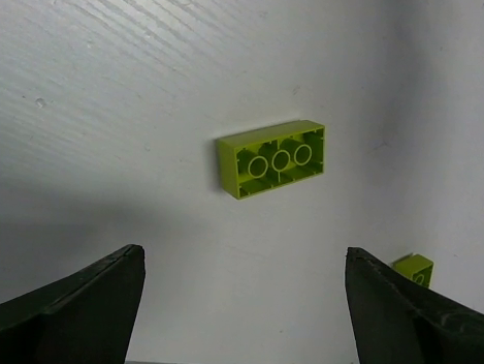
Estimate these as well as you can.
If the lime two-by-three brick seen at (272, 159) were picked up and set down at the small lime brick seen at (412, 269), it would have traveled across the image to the right.
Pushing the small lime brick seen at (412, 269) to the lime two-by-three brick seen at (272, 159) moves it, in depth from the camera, closer
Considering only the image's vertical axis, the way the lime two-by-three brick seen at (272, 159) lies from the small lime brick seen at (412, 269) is up.
